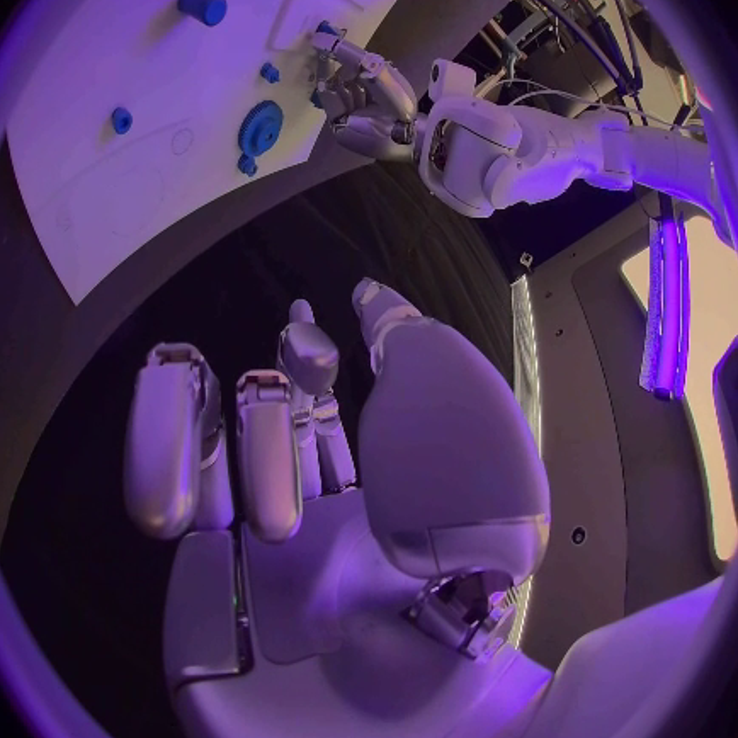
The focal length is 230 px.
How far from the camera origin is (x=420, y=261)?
118.7 cm

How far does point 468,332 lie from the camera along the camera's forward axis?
1.422 m

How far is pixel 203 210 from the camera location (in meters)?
0.228

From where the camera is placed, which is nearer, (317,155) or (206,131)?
(206,131)

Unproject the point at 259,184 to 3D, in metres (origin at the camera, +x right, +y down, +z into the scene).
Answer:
(-0.178, -0.242, 0.299)

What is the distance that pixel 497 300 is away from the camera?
2.110 meters

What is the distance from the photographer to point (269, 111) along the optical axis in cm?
17.4

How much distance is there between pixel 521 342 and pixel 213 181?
267.1 centimetres

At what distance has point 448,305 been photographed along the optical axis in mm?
1302

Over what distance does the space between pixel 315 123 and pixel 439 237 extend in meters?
1.380

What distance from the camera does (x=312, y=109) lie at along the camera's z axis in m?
0.240

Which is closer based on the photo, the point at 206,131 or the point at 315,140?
the point at 206,131

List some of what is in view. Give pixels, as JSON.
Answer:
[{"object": "board", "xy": [126, 140]}]

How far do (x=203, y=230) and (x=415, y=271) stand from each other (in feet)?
3.367

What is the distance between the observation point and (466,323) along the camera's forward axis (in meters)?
1.433

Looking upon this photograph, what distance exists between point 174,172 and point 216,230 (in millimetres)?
152

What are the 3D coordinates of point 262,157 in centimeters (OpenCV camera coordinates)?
(-14.7, -23.7, 24.3)
